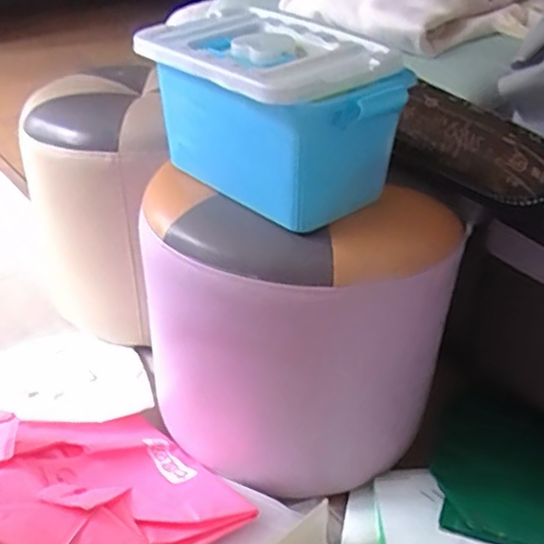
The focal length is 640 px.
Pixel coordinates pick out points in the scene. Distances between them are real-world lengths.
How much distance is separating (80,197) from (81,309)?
19.8 centimetres

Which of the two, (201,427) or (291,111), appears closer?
(291,111)

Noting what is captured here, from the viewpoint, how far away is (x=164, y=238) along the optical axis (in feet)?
2.181

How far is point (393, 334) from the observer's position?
0.636 meters

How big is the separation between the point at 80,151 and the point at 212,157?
11.19 inches

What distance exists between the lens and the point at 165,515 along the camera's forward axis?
25.64 inches

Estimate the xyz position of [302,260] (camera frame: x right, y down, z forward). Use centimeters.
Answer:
(2.9, -1.1, 61.6)

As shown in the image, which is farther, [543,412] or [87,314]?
[87,314]

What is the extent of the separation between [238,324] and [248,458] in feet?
0.591

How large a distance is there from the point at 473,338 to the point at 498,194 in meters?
0.293

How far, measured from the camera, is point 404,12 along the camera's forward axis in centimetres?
84.2

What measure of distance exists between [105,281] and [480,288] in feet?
1.786

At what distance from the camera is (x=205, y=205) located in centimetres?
68.1

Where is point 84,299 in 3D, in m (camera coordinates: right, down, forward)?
(-0.297, 0.045, 1.021)

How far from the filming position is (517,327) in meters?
0.815

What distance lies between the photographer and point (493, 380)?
0.872 meters

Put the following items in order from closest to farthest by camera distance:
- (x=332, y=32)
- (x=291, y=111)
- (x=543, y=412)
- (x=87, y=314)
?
(x=291, y=111)
(x=332, y=32)
(x=543, y=412)
(x=87, y=314)

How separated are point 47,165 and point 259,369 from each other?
0.486 meters

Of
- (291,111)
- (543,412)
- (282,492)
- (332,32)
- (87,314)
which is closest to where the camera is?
(291,111)

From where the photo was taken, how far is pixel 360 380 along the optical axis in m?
0.650

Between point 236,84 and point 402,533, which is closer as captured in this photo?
point 236,84

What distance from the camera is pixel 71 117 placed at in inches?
37.03

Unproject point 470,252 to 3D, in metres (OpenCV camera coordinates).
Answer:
(0.265, -0.026, 0.847)
